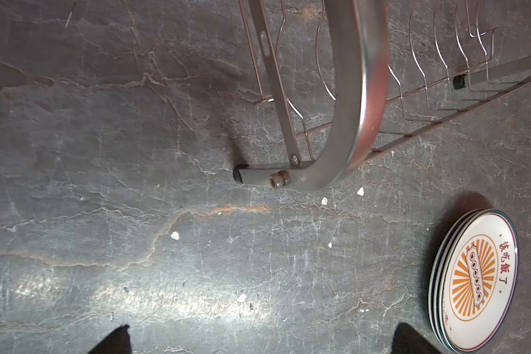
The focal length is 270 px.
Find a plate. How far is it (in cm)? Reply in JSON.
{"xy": [480, 268], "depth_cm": 36.6}
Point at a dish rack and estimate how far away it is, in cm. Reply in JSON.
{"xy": [415, 45], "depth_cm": 29.8}
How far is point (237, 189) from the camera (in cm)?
22.3
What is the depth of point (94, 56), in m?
0.173
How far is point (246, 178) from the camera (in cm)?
21.4
